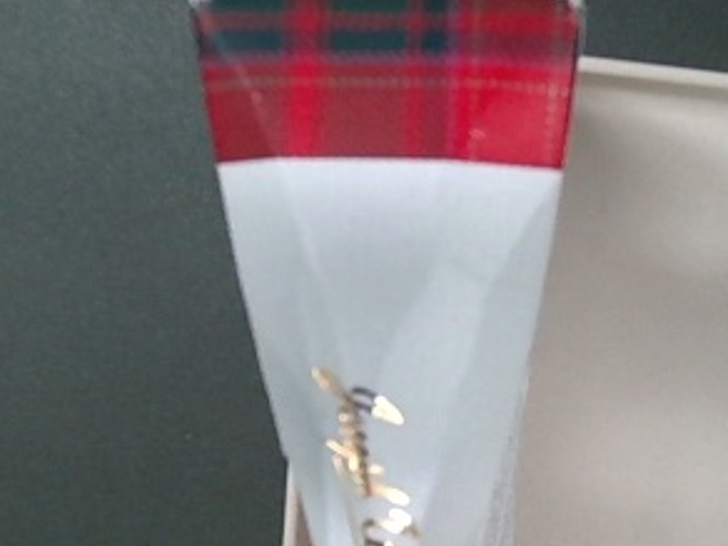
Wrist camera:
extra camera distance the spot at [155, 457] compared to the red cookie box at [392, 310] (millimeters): 134
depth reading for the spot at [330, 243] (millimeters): 118
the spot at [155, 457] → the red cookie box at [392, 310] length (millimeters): 152
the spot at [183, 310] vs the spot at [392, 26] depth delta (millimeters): 126
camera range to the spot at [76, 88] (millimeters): 242
